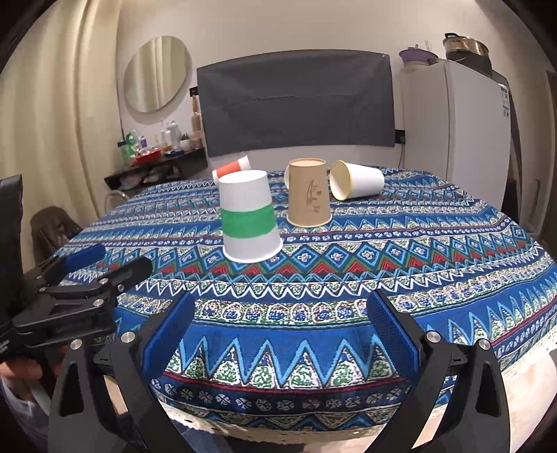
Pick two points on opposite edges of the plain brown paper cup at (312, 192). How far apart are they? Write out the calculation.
Real size ≈ 5.6 cm
Edge pixels: (288, 194), (328, 191)
Size in pixels = √((328 - 288)² + (194 - 191)²) = 40 px
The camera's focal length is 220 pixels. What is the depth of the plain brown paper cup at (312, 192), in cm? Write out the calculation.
Depth = focal length × real size / size in pixels = 220 × 5.6 / 40 = 30.8 cm
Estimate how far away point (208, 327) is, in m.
0.150
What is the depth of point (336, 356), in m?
0.120
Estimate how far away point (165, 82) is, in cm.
102.5
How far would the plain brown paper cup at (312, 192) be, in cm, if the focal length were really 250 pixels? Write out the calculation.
Depth = focal length × real size / size in pixels = 250 × 5.6 / 40 = 35.0 cm
